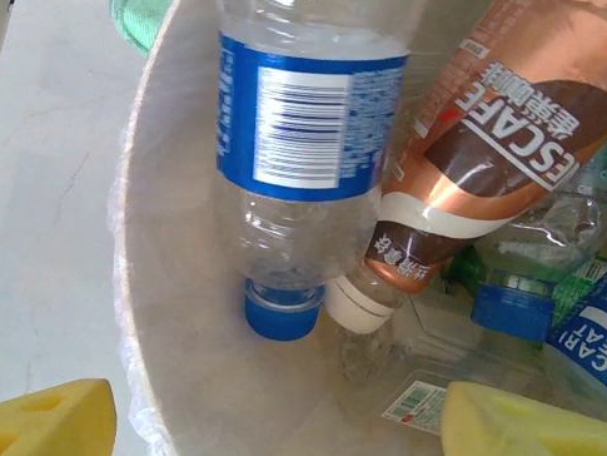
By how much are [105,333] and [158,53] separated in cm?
42.2

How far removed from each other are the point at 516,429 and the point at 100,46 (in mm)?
622

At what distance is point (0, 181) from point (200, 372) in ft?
1.90

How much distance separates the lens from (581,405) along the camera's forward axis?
0.20 meters

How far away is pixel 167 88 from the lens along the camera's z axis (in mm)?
163

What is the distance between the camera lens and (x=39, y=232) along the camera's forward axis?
1.851ft

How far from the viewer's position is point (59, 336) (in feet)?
1.74

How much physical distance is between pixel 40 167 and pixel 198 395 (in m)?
0.53

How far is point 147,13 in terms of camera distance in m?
0.28

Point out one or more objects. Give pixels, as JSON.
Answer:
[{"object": "brown coffee bottle", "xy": [499, 140]}, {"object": "blue label", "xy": [312, 115]}]

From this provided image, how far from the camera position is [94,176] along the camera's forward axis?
1.793 feet

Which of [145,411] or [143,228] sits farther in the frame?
[143,228]

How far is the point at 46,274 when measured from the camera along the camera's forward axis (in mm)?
550

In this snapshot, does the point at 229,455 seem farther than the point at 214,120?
No

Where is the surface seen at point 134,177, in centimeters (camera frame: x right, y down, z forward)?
(-5.5, -1.7, 15.7)

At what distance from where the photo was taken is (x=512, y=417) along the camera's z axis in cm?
7.8

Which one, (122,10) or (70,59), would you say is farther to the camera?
(70,59)

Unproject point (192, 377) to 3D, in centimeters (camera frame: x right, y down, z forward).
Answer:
(-3.5, 4.8, 15.4)
